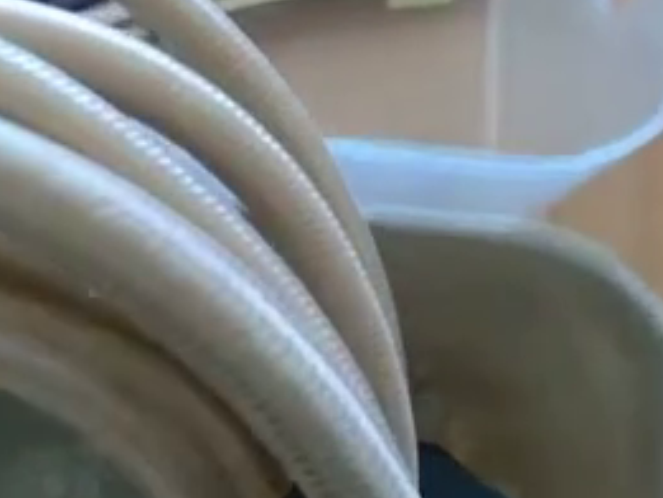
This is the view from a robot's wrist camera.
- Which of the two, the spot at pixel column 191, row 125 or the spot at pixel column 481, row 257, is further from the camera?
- the spot at pixel column 481, row 257
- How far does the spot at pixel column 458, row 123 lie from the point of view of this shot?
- about 7.6 in
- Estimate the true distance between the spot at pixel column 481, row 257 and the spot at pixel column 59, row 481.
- about 3.3 in
